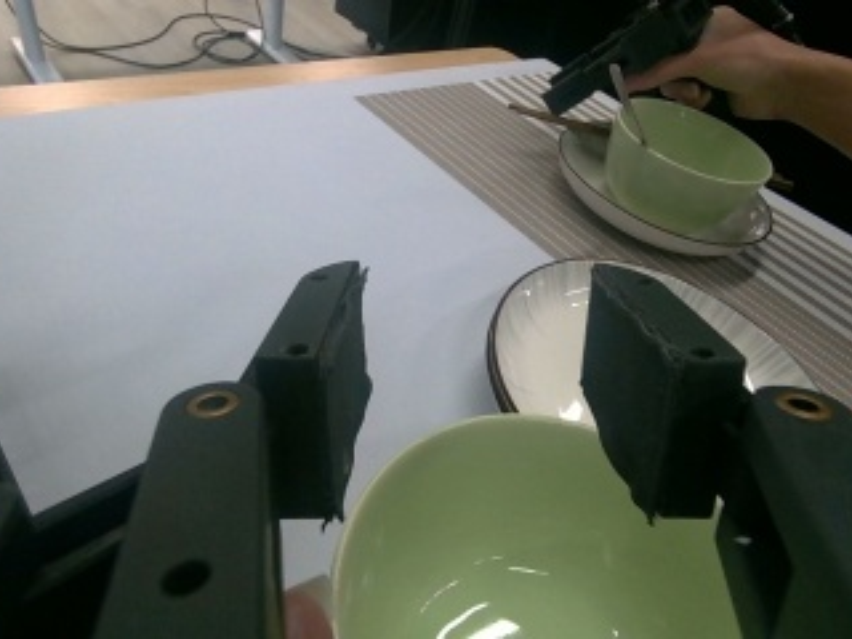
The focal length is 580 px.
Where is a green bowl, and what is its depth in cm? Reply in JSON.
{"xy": [688, 179], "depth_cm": 39.0}
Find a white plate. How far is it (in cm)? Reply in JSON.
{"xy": [744, 230], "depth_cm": 44.0}
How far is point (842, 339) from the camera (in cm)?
41.2
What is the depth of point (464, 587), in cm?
18.2
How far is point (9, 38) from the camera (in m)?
1.717
